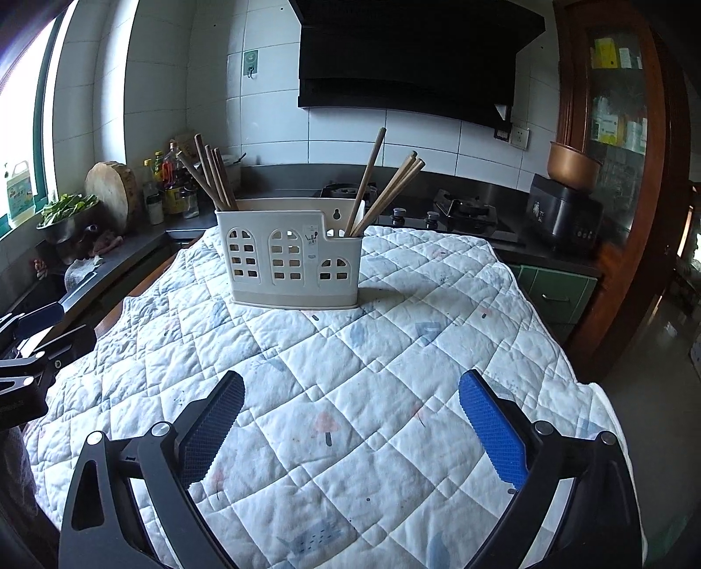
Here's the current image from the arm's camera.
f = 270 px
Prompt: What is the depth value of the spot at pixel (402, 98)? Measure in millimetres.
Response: ~832 millimetres.

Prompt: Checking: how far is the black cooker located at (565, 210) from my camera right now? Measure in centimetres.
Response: ~64.7 centimetres.

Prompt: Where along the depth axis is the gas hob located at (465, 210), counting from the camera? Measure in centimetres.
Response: ~85.0 centimetres.

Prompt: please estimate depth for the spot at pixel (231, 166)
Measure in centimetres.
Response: ~94.0 centimetres.

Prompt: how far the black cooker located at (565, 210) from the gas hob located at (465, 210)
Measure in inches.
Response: ~14.7 inches.

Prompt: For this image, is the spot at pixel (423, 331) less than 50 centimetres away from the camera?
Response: Yes.

